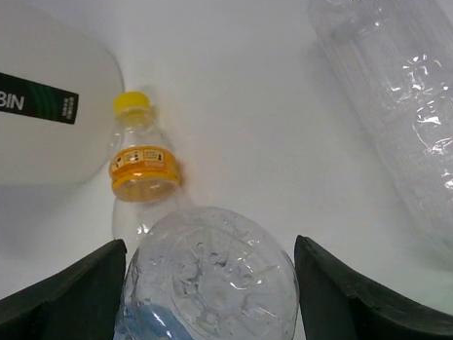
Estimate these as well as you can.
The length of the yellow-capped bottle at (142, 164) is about 10 centimeters.
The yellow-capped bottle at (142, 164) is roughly 4 centimeters across.
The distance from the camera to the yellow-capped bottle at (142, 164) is 30 centimeters.
